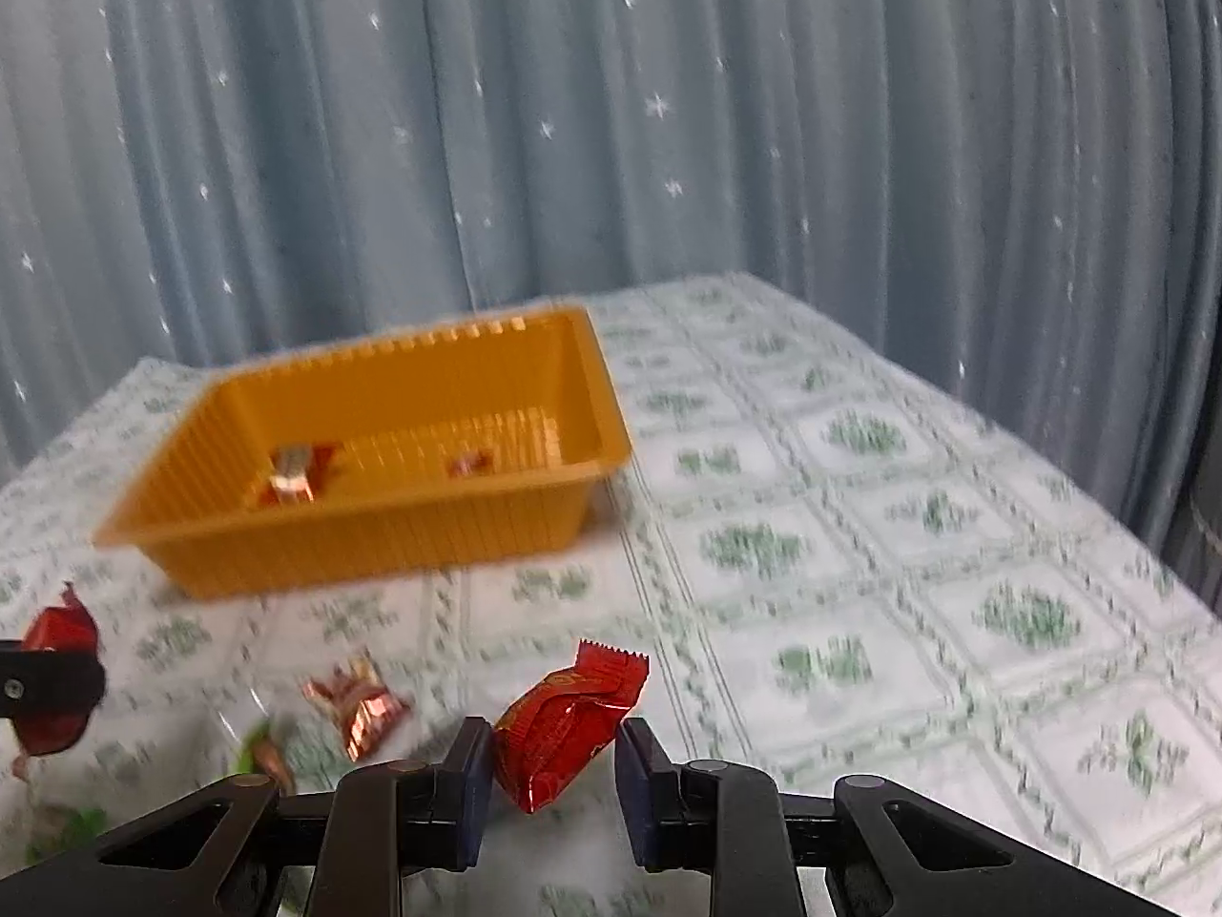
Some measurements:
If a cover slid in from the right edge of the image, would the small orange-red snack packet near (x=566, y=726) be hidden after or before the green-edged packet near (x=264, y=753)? Before
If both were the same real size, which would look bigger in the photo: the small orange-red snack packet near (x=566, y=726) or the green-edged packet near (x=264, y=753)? The small orange-red snack packet
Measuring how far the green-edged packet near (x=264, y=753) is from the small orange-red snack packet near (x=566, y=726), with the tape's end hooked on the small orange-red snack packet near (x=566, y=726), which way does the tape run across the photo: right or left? Left
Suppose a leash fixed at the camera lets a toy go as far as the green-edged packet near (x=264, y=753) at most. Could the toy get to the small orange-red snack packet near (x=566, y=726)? Yes
